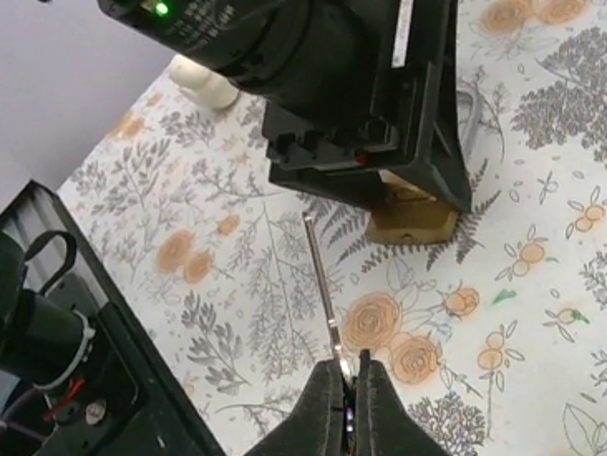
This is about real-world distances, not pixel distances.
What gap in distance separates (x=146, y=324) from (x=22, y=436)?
0.14 m

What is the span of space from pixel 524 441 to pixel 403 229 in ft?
0.47

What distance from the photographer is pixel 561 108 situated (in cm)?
37.2

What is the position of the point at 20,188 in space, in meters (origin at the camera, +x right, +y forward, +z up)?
(-0.316, 0.764, 0.043)

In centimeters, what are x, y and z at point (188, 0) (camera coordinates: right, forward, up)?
(-4.1, 24.8, 8.2)

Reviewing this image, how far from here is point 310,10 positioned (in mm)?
281

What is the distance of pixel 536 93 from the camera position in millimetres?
390

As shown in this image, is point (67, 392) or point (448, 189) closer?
point (448, 189)

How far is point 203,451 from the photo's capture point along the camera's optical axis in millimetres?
393

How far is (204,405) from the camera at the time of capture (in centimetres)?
41.1

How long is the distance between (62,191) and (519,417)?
573 millimetres

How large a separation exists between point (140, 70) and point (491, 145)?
0.50 meters

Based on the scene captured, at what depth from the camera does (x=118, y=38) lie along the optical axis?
2.462ft

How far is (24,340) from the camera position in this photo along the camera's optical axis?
46.9 cm

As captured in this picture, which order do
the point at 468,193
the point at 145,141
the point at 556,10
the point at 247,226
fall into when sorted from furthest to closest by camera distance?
1. the point at 145,141
2. the point at 247,226
3. the point at 556,10
4. the point at 468,193

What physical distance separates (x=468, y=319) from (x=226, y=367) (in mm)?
167

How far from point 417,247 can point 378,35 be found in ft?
0.42

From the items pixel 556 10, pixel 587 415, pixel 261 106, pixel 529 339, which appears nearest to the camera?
pixel 587 415

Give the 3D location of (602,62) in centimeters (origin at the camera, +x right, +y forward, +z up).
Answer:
(17.3, 37.2, 9.6)

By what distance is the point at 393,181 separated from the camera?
39.5 centimetres

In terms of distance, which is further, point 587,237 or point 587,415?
point 587,237

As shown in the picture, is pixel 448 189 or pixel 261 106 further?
pixel 261 106

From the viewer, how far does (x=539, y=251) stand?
32.7 cm
